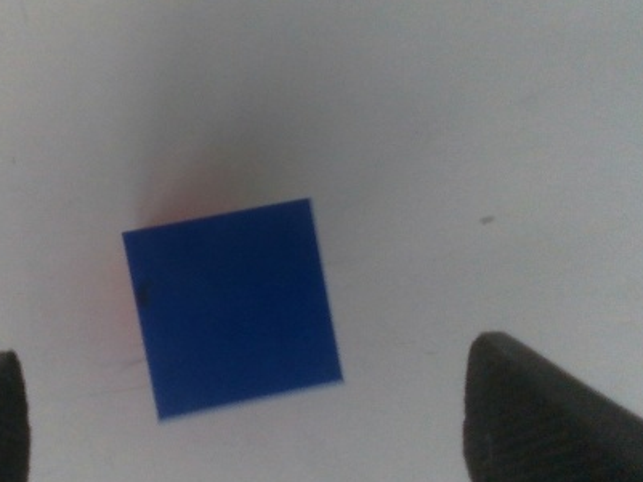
The arm's lateral step to align the jaws with the blue cube is 0.005m left.
For the fingertips to be even with the blue cube, the arm must advance 0.091m.
